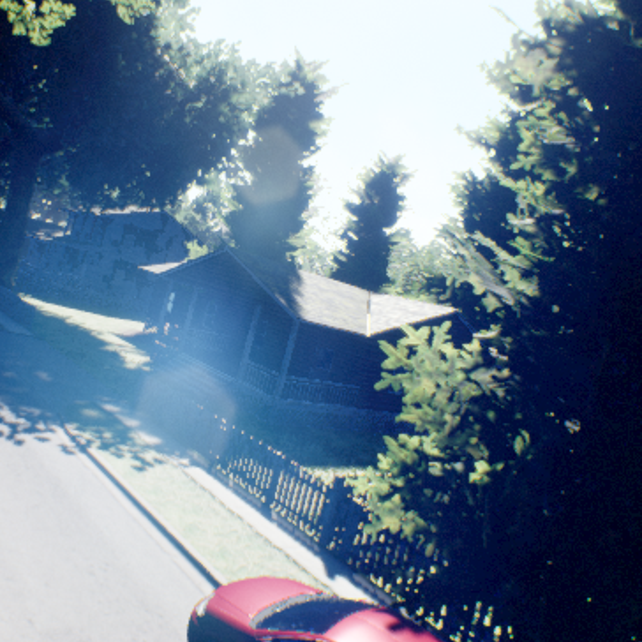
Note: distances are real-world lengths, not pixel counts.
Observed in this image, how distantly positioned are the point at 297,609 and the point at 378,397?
66.0 ft

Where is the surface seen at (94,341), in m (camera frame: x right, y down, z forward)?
(-12.76, 1.10, 30.07)

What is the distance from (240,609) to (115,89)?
33.9 m

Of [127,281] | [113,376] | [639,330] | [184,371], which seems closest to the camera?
[639,330]

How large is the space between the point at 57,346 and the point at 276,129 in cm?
1906

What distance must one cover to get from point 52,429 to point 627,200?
548 inches

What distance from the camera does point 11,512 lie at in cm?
991

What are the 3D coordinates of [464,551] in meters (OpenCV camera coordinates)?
(2.06, 3.44, 9.40)

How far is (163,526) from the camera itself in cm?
1129

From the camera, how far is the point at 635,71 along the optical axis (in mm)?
8732

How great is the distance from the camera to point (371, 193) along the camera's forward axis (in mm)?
44172

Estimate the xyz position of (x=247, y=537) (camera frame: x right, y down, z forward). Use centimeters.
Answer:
(-163, 444, 1205)

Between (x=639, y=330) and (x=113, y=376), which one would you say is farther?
(x=113, y=376)

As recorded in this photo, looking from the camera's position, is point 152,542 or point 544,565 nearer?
point 544,565

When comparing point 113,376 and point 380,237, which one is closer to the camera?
point 113,376

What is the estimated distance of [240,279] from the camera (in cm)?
2561

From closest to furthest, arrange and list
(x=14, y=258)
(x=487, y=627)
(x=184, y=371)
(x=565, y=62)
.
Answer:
(x=487, y=627) → (x=565, y=62) → (x=184, y=371) → (x=14, y=258)

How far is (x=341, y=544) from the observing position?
1286cm

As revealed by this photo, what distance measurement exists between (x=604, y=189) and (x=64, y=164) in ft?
137

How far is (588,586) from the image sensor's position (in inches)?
334

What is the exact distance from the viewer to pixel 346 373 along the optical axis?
2726 centimetres

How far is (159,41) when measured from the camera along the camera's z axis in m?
32.2

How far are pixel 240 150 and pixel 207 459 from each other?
82.5ft
